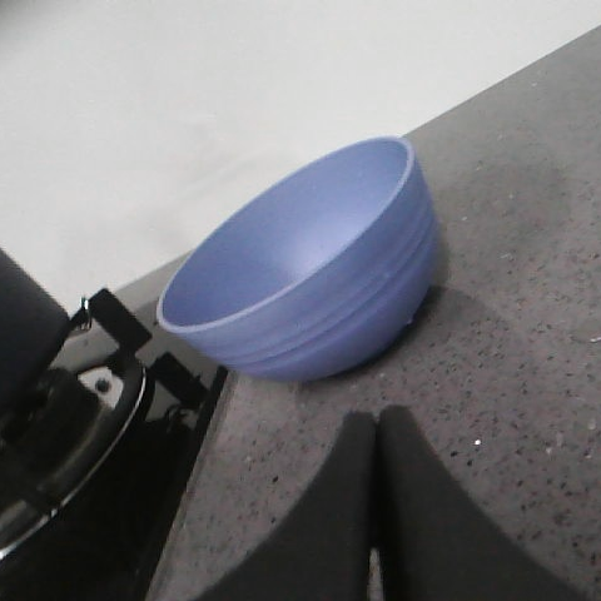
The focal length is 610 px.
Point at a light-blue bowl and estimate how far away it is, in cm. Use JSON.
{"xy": [306, 284], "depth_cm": 23.2}
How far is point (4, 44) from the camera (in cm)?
53.7
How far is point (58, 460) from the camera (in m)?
0.360
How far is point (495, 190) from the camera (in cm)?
37.6
